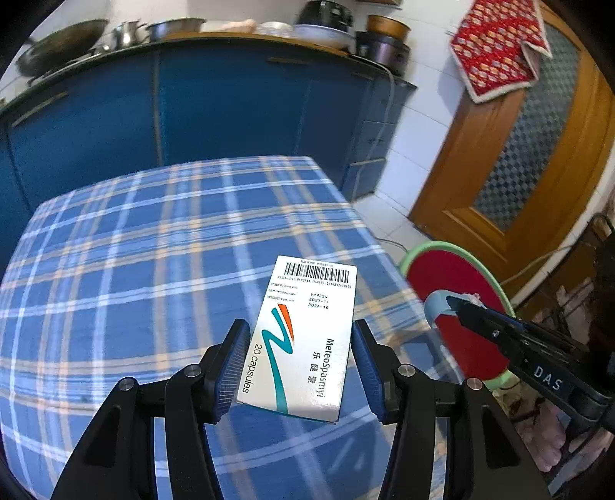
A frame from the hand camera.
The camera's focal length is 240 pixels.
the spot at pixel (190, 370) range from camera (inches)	3
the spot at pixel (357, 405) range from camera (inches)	6
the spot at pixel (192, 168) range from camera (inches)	13
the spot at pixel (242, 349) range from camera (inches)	4
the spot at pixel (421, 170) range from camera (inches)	46
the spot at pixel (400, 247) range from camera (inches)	46
